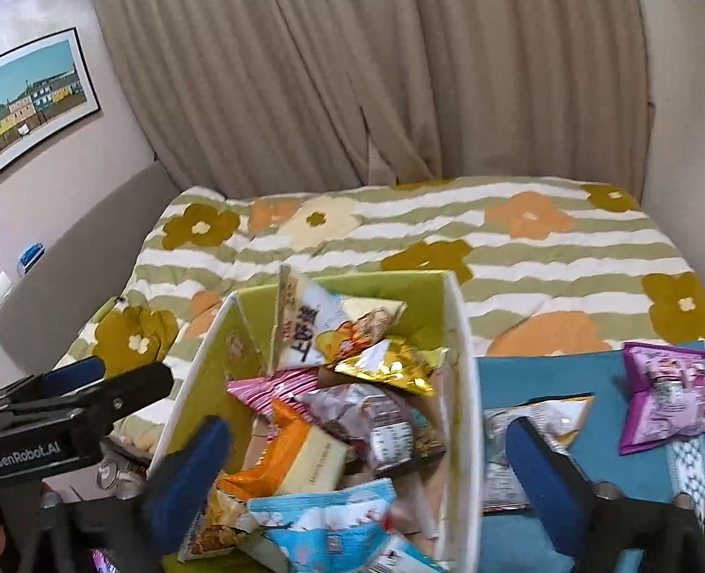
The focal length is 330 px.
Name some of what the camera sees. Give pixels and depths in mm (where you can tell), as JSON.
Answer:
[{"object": "purple packet", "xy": [669, 395]}, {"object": "green-lined box", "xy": [407, 293], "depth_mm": 341}, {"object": "white packet", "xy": [567, 414], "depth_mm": 231}, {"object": "teal cloth", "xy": [574, 386], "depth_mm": 302}]

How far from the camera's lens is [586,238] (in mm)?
753

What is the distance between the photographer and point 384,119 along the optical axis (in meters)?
1.124

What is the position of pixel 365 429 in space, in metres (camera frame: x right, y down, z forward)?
(0.010, 0.113, 0.244)

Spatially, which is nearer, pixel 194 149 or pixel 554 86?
pixel 554 86

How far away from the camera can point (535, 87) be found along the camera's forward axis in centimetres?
99.7

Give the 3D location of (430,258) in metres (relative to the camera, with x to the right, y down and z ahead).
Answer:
(0.200, -0.076, 0.833)

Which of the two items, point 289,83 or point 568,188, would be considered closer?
point 568,188

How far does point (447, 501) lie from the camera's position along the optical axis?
0.243 metres

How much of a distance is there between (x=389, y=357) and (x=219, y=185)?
1455 millimetres

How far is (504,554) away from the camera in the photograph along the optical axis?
0.194 m

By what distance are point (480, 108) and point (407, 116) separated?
0.297 m

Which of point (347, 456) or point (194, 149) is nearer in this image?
point (347, 456)

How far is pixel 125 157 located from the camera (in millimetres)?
1181

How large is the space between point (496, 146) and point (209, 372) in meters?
1.306

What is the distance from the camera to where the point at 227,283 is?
965 mm

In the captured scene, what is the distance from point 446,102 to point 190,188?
1.149m

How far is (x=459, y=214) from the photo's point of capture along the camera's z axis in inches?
37.77
